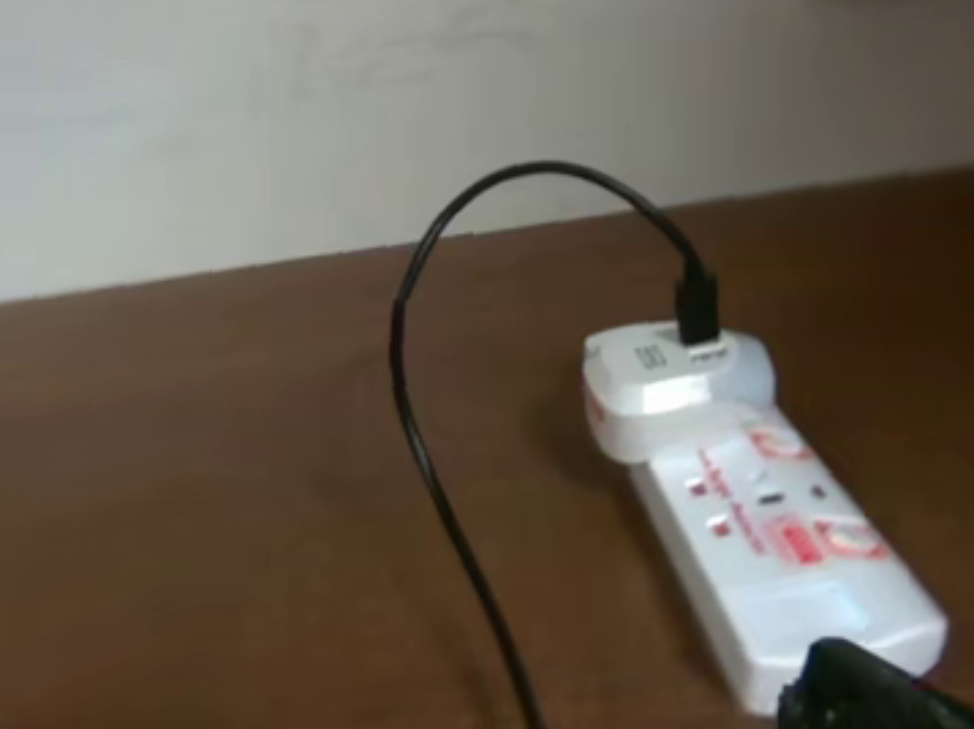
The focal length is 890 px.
> For the white adapter, what's the left/right correction for the gripper? Roughly is fine.
Lining my fingers up with the white adapter takes a sideways move of 13 cm right.
